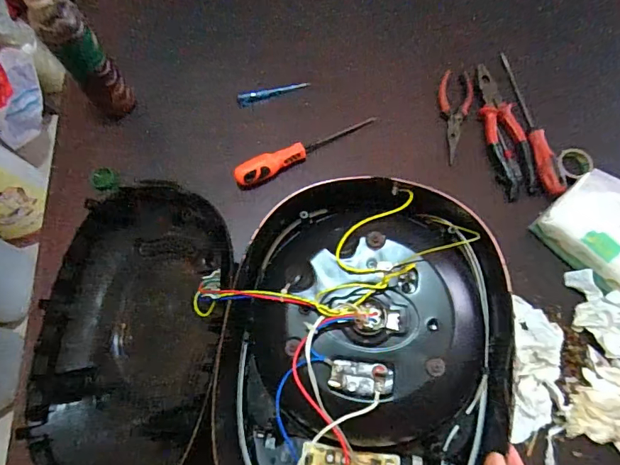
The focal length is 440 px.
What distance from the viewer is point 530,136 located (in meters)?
0.638

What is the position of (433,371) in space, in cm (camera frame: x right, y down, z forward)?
(10.1, 11.4, 36.2)

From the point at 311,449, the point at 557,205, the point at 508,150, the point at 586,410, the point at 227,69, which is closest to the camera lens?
the point at 311,449

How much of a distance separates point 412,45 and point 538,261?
0.384 m

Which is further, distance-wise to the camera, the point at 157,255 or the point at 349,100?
the point at 349,100

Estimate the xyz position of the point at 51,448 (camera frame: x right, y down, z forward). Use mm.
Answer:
(-291, 243, 497)

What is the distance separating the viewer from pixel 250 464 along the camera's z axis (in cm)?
47.3

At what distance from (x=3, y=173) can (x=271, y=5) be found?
3.095 ft

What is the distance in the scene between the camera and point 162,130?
0.697m

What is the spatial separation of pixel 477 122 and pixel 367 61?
19.9 cm

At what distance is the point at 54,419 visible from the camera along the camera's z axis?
0.515 metres

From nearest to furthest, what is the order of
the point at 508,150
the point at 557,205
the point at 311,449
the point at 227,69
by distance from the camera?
the point at 311,449, the point at 557,205, the point at 508,150, the point at 227,69

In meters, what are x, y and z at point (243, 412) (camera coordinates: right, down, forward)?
(-0.073, 0.200, 0.489)

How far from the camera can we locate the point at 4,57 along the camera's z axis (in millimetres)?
1364

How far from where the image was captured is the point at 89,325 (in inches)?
21.83

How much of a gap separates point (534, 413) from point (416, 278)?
0.883 feet

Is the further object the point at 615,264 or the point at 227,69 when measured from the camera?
the point at 227,69

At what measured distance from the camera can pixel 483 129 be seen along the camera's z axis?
2.164 feet

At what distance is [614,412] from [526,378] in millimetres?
106

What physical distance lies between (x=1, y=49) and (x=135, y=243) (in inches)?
47.50

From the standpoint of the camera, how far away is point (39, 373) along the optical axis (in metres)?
0.525

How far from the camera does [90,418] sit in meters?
0.520
